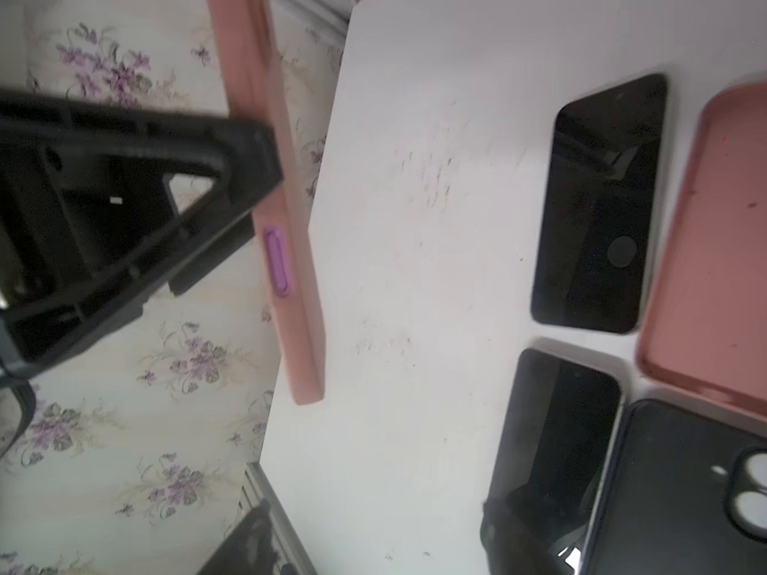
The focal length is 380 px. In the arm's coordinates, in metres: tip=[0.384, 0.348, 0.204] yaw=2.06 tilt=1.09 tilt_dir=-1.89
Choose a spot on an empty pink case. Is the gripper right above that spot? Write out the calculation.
Empty pink case: at (763, 236)
Spot straight below the gripper: (656, 463)
Gap right in the picture ≈ 0.058 m
Gap up in the picture ≈ 0.105 m
Picture right, in the arm's axes = (cos(yaw), sin(yaw)) = (cos(2.06), sin(2.06)) = (-0.470, 0.883)
Picture up, in the arm's axes = (-sin(yaw), cos(yaw)) = (-0.883, -0.470)
Move = gap right * picture right + gap up * picture up = 0.058 * (-0.470, 0.883) + 0.105 * (-0.883, -0.470) = (-0.120, 0.002) m
New position = tip + move = (0.384, 0.348) + (-0.120, 0.002) = (0.264, 0.350) m
Distance to move = sqrt((-0.120)^2 + 0.002^2) = 0.120 m
Lined up (within 0.02 m)? 0.120 >= 0.02, so no
